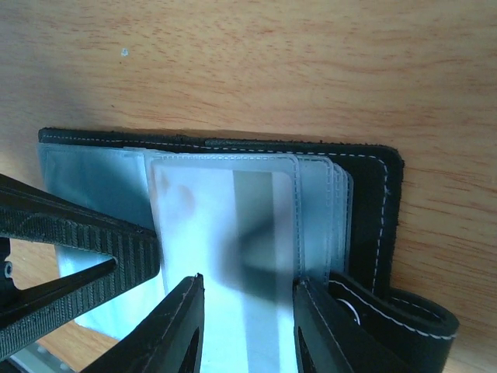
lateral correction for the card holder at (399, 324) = right
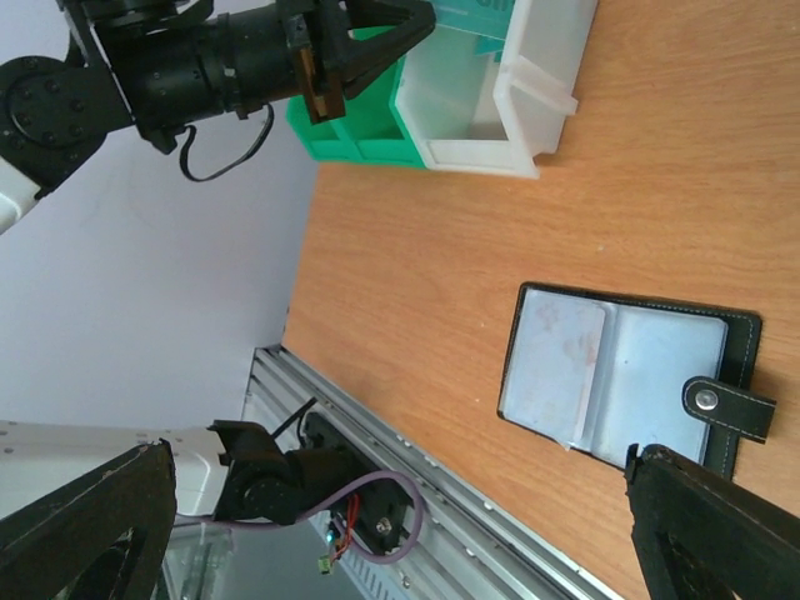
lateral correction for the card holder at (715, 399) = right
